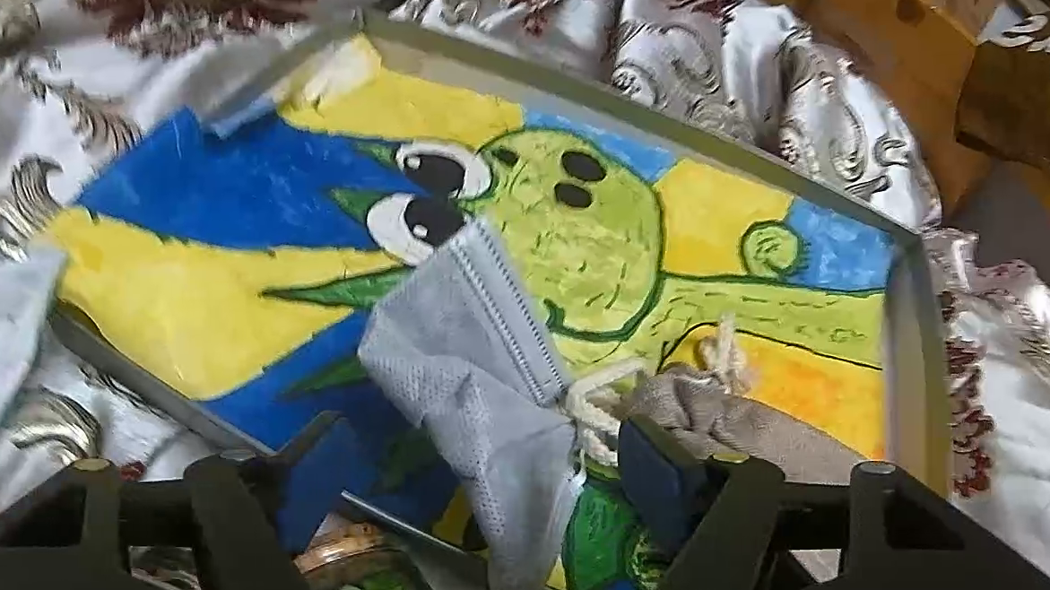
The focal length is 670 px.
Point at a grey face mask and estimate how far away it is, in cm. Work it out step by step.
Location: (459, 351)
Opposite edges: (414, 272), (562, 536)
Span in the image = √((562 − 414)² + (536 − 272)²) = 303 px
Physical span ≈ 8.2 cm
Distance = focal length × physical span / span in the image = 670 × 8.2 / 303 = 18.1 cm
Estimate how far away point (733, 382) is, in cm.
27.1
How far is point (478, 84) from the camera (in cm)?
37.9
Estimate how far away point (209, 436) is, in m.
0.208
